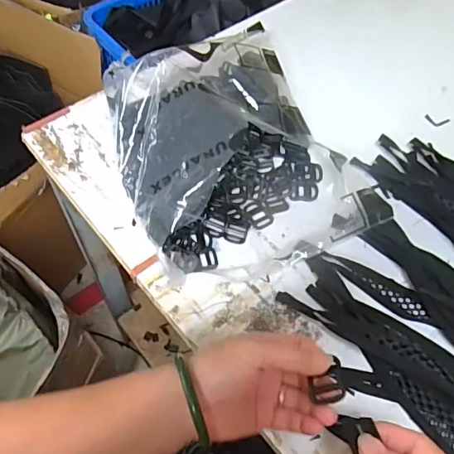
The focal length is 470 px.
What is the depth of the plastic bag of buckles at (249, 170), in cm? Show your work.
Endpoints: (195, 44), (284, 266)
Actual size ≈ 28.8 cm
Apparent size = sqrt((284 - 195)^2 + (266 - 44)^2) = 239 px
Distance from the camera = focal length * actual size / apparent size = 470 * 28.8 / 239 = 56.6 cm
